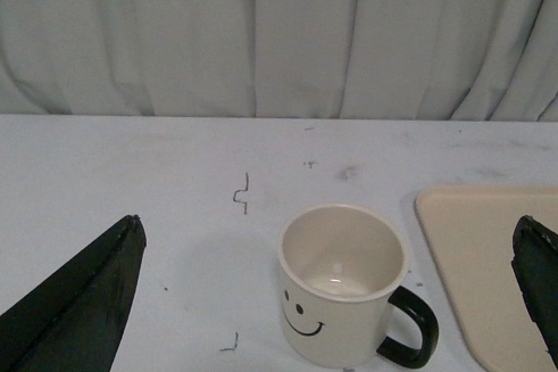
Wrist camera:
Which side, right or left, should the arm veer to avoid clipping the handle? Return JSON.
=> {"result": "left"}
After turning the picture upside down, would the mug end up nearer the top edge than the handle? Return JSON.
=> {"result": "no"}
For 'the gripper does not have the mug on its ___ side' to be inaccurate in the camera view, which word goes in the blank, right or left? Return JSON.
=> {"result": "right"}
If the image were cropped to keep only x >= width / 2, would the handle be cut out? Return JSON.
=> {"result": "no"}
